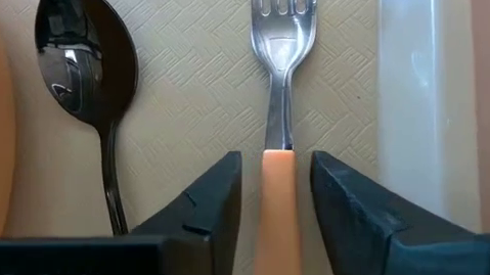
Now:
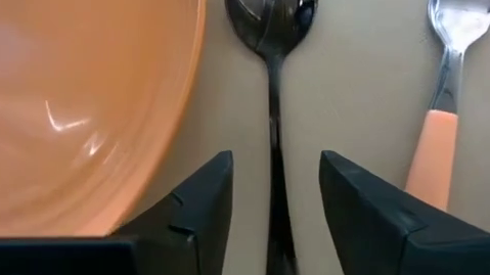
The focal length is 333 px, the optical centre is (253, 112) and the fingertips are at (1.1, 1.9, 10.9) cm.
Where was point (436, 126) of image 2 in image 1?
[273, 167]
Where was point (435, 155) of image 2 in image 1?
[276, 200]
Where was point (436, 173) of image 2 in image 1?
[280, 221]
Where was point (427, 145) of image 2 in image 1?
[267, 190]
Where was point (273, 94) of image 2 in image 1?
[107, 166]
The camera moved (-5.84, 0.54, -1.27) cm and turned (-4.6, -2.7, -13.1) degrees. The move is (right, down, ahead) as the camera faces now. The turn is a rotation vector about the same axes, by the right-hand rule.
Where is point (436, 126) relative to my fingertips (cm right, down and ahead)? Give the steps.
Match in image 1: (273, 167)
Lens distortion: small
Corrected for the turn = (273, 167) rotated by (4.6, 2.7, 13.1) degrees = (278, 145)
Shift in x = 278 - 436 = -158 px
Pixels from centre = 278 - 253 = 25 px
Depth = (focal length * move right - pixels from centre * move ahead) / shift = (333 * (-5.84) - 25 * (-1.27)) / (-158) = (-1944.72 - (-31.75)) / (-158) = -1912.97 / (-158) = 12.1 cm
Right of the camera = (x - centre x) * depth / focal length = (436 - 253) * 12.1 / 333 = 6.6 cm
Down from the camera = (y - centre y) * depth / focal length = (126 - 112) * 12.1 / 333 = 0.5 cm
From the fingertips = (right, down, depth) - fingertips = (6.6, 0.5, 12.1) - (1.1, 1.9, 10.9) = (5.5, -1.4, 1.2) cm
Between the fingers? no
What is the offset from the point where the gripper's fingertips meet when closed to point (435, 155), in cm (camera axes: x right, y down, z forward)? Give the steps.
Match in image 1: (276, 200)
Lens distortion: small
Corrected for the turn = (276, 200) rotated by (4.6, 2.7, 13.1) degrees = (274, 177)
Shift in x = 274 - 435 = -161 px
Pixels from centre = 274 - 253 = 21 px
Depth = (focal length * move right - pixels from centre * move ahead) / shift = (333 * (-5.84) - 21 * (-1.27)) / (-161) = (-1944.72 - (-26.67)) / (-161) = -1918.05 / (-161) = 11.9 cm
Right of the camera = (x - centre x) * depth / focal length = (435 - 253) * 11.9 / 333 = 6.5 cm
Down from the camera = (y - centre y) * depth / focal length = (155 - 112) * 11.9 / 333 = 1.5 cm
From the fingertips = (right, down, depth) - fingertips = (6.5, 1.5, 11.9) - (1.1, 1.9, 10.9) = (5.4, -0.4, 1.0) cm
Between the fingers? no
